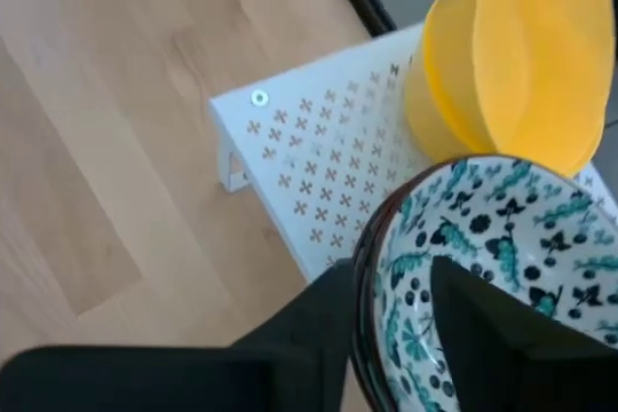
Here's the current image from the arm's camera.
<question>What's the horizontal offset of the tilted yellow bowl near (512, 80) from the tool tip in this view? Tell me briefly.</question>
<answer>Maybe 89 millimetres to the right.</answer>
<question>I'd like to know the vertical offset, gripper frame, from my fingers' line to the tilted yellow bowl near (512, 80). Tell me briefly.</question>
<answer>Target offset 49 millimetres up.</answer>
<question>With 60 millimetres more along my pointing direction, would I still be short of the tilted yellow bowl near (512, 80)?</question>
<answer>Yes</answer>
